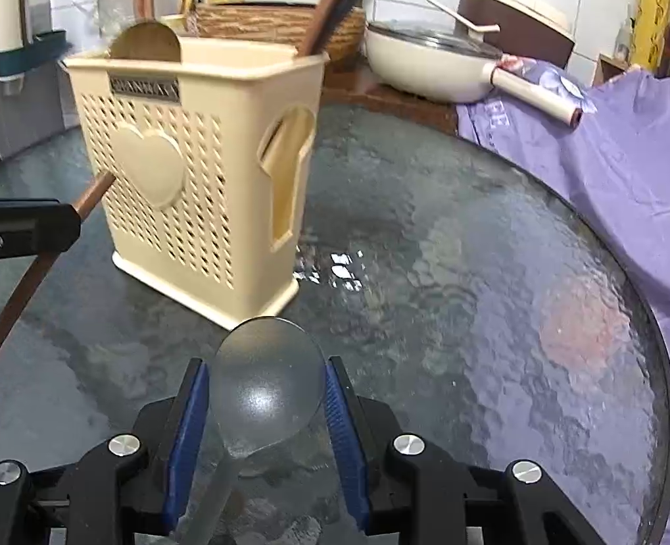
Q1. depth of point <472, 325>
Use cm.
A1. Roughly 27.7 cm.

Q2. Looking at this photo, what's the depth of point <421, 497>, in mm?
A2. Roughly 66 mm.

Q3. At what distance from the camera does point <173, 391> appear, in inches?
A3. Roughly 8.1 in.

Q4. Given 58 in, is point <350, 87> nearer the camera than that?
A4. Yes.

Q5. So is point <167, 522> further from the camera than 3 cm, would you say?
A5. Yes.

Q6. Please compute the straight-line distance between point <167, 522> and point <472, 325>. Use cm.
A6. Roughly 25.2 cm.

